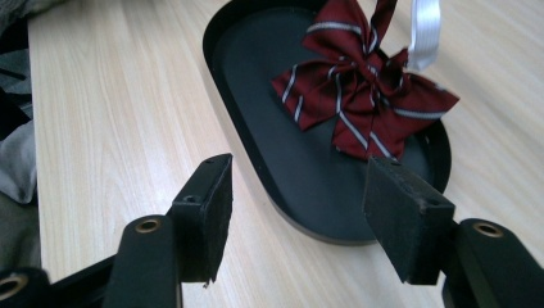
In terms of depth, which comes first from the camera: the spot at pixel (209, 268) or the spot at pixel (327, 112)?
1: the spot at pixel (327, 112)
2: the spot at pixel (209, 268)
2
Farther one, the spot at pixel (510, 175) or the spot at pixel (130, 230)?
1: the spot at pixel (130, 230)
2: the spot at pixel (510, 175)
2
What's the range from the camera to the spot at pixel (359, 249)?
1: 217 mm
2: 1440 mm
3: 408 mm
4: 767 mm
1
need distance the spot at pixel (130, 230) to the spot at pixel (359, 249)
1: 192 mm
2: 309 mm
1
